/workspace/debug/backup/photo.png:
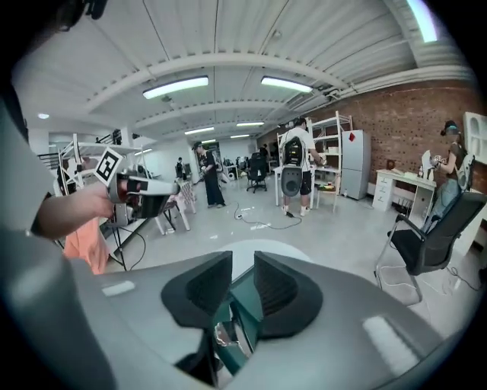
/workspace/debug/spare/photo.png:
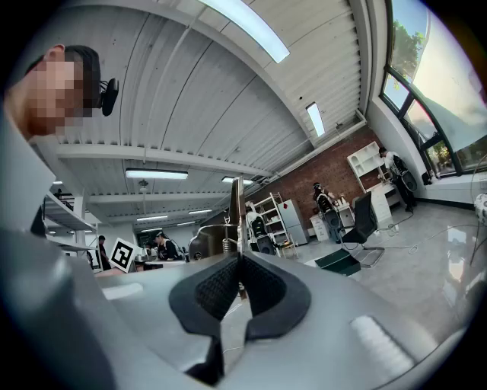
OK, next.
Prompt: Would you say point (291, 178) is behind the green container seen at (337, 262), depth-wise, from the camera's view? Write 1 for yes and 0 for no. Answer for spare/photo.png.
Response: 1

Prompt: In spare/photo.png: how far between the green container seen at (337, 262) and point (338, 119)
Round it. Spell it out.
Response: Three hundred sixty-eight centimetres

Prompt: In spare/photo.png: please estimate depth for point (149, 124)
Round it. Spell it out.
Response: One hundred twenty-one centimetres

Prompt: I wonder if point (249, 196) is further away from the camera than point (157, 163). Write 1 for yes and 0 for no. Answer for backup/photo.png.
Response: 0

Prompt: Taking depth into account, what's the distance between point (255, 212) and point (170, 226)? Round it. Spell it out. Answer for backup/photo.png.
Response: One hundred seventy-nine centimetres

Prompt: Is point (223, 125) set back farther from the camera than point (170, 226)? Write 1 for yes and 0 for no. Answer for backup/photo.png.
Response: 1

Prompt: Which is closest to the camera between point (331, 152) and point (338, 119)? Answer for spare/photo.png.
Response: Point (338, 119)

